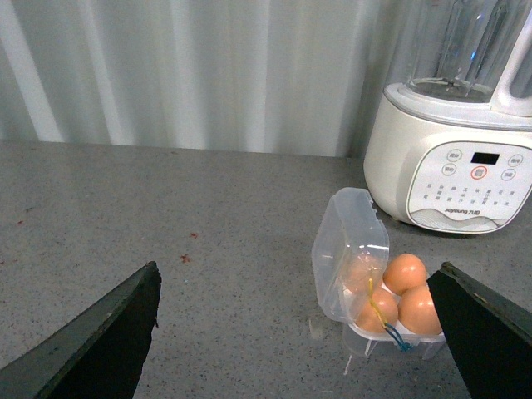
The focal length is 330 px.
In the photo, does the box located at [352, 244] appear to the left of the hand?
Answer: No
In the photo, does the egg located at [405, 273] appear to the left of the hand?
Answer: No
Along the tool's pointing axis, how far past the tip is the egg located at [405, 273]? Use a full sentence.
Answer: Depth-wise, along the approach, the egg located at [405, 273] lies in front of the fingers by 176 mm.
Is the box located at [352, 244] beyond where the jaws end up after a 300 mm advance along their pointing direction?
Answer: No
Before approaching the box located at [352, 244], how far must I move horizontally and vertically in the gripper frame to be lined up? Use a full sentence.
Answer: The alignment correction needed for the box located at [352, 244] in the gripper's frame is 58 mm right and 86 mm down.
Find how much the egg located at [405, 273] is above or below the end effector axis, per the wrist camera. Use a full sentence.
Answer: In the gripper frame, the vertical correction needed to align with the egg located at [405, 273] is 158 mm down.
